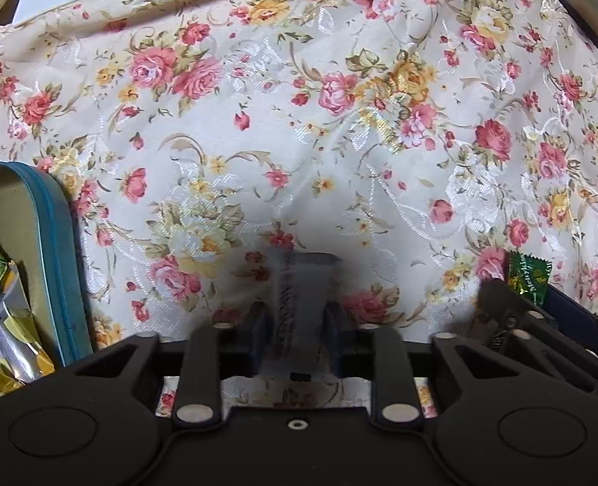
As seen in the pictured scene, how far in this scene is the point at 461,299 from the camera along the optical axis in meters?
0.173

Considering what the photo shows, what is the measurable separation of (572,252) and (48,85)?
350 millimetres

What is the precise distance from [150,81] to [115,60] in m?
0.030

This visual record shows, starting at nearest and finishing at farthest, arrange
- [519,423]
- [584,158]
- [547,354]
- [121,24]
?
[519,423] → [547,354] → [121,24] → [584,158]

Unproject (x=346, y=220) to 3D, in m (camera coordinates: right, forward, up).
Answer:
(0.023, 0.169, 0.011)

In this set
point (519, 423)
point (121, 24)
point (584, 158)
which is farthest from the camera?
point (584, 158)

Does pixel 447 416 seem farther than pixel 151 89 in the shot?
No

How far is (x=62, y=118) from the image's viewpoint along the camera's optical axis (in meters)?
0.158

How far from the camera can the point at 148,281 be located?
6.45 inches

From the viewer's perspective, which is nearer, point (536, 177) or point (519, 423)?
point (519, 423)

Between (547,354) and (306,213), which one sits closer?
(547,354)

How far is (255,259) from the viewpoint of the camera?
0.547 ft

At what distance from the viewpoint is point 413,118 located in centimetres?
17.2

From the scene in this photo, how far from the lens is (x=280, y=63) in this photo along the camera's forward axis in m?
0.168

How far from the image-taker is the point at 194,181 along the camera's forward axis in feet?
0.538

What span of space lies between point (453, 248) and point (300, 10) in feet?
0.511

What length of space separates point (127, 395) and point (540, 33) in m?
0.302

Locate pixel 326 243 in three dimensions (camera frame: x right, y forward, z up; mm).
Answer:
(13, 169, 0)

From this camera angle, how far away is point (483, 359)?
8.0 cm

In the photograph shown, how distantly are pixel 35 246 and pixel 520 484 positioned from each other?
0.223 meters

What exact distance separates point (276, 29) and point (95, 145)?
0.384 ft

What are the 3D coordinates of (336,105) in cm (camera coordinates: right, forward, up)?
(1.9, 16.8, 7.0)

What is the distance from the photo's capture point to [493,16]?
0.170 metres
